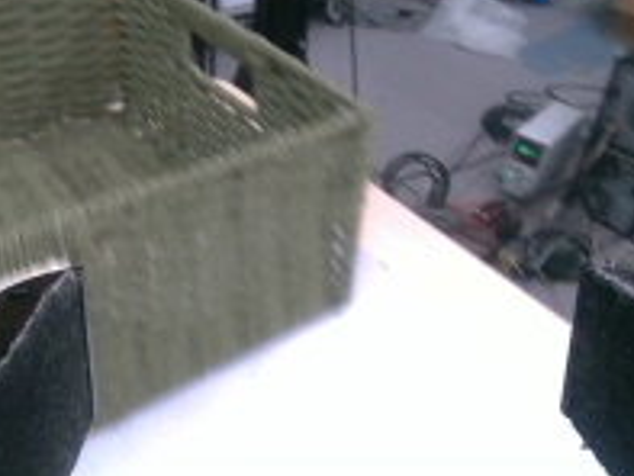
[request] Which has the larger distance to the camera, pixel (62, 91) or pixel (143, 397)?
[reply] pixel (62, 91)
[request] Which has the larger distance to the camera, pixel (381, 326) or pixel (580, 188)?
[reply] pixel (580, 188)
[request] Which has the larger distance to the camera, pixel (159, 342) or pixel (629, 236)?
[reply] pixel (629, 236)
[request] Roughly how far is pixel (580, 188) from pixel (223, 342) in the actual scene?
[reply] ~56.5 in
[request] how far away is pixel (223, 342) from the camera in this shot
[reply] ~13.6 in
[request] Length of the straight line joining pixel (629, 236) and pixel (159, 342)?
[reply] ~58.0 in
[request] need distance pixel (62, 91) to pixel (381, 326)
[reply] ~11.4 in
